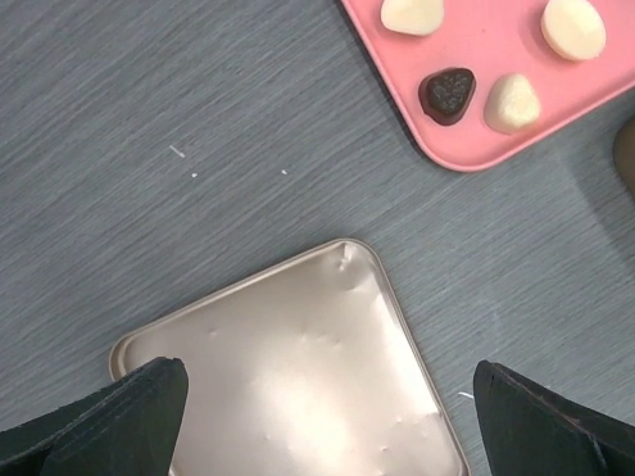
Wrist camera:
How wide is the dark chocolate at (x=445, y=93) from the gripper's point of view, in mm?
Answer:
29
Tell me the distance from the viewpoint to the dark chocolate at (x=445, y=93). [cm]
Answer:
28.0
